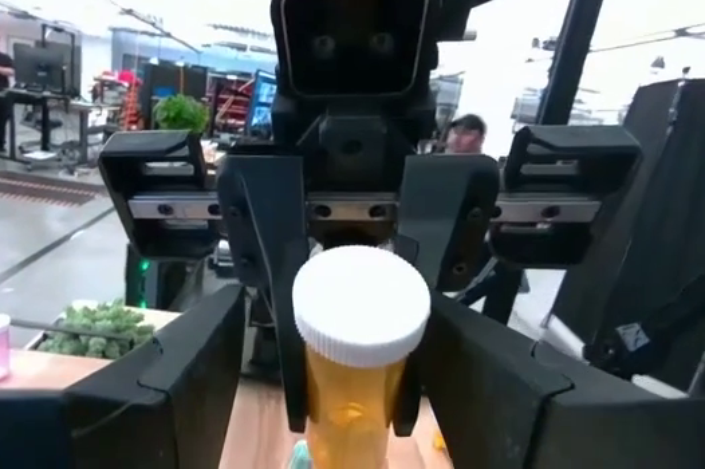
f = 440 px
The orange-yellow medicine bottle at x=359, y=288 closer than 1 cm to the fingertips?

no

